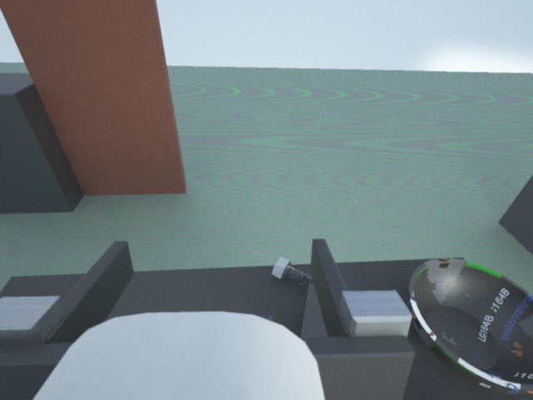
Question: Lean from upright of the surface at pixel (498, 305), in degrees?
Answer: approximately 36 deg

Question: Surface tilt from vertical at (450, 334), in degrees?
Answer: approximately 90 deg

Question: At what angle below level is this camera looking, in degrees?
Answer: approximately 38 deg

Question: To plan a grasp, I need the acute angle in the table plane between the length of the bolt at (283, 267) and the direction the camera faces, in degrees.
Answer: approximately 59 deg

